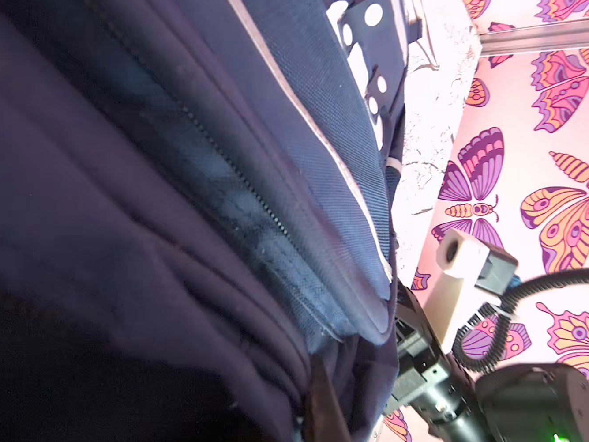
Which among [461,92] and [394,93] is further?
[461,92]

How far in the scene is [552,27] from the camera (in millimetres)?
546

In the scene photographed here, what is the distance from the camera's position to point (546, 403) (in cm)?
21.8

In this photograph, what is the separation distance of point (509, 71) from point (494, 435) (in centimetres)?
66.5

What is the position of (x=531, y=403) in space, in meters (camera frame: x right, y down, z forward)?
(0.173, 0.124, 0.224)

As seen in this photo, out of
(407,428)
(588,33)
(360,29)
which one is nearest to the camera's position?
(360,29)

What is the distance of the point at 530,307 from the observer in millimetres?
560

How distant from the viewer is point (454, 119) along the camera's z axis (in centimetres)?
60.4

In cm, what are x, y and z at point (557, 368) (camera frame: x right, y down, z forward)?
(19.8, 10.3, 23.0)

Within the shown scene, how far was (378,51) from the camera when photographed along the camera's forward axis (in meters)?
0.292

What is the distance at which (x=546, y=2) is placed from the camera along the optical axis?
503 mm

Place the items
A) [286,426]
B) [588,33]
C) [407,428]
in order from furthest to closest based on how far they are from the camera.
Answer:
[407,428]
[588,33]
[286,426]

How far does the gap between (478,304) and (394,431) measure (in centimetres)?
60.4

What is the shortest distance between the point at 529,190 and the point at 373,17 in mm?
507

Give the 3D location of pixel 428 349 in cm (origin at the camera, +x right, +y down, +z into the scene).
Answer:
(10.1, 9.0, 23.0)

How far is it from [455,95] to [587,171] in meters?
0.257

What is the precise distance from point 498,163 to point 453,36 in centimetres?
26.2

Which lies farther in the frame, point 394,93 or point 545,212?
point 545,212

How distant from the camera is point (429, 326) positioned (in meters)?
0.245

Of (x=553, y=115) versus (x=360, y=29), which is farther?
(x=553, y=115)

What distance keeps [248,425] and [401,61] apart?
1.143 feet

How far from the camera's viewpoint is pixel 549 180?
0.555m

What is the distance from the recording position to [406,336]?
0.765 ft
